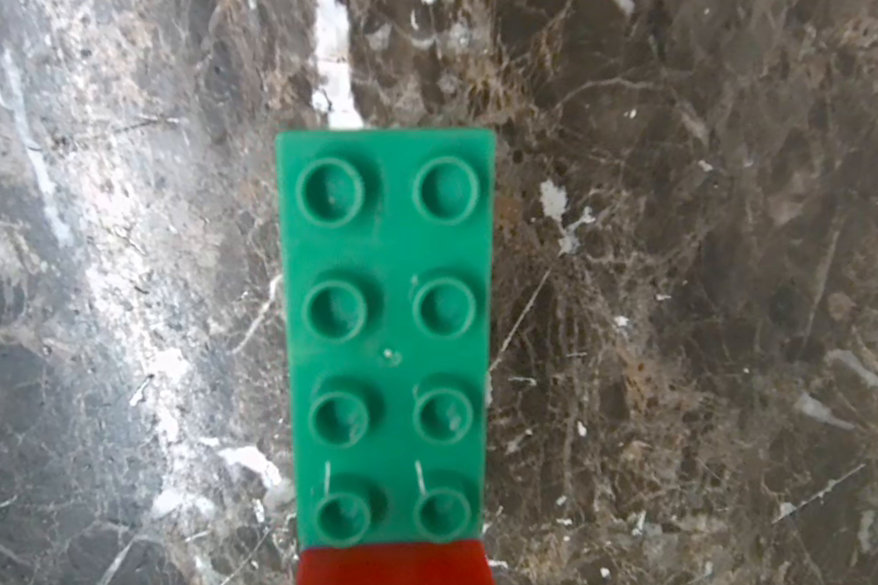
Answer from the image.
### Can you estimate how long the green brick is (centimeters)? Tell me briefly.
6.0 centimetres or so.

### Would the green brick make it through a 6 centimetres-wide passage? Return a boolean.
true

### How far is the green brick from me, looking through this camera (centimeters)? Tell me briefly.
I'd say 8.4 centimetres.

